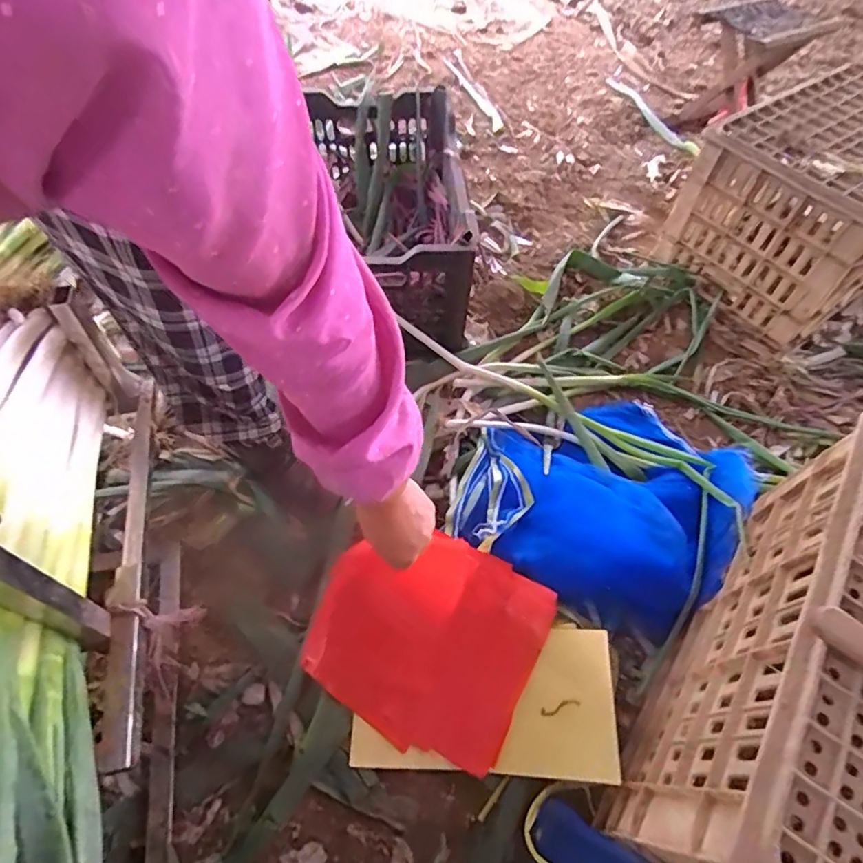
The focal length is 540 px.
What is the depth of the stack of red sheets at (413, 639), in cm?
67.9
